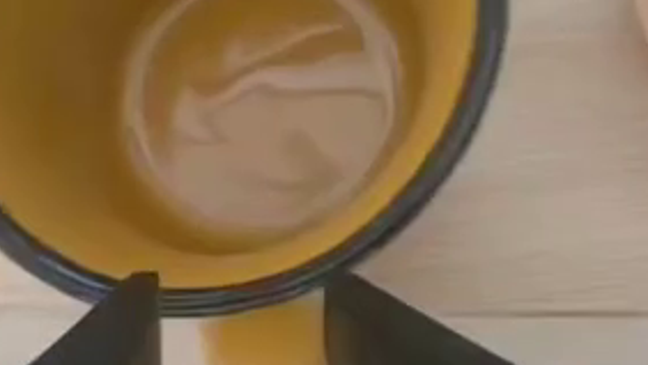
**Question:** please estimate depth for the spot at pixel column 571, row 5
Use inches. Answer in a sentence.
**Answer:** The estimated depth of the spot at pixel column 571, row 5 from the camera is 8.6in.

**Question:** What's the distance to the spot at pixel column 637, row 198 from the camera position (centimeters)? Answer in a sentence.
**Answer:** The distance from the camera to the spot at pixel column 637, row 198 is 20.9cm.

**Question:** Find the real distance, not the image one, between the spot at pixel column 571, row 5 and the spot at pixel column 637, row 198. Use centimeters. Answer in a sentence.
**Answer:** The estimated distance from the spot at pixel column 637, row 198 to the spot at pixel column 571, row 5 is 5.5cm.

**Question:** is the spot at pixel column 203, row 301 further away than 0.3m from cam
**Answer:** no

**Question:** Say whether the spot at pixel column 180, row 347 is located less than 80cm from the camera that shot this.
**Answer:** yes

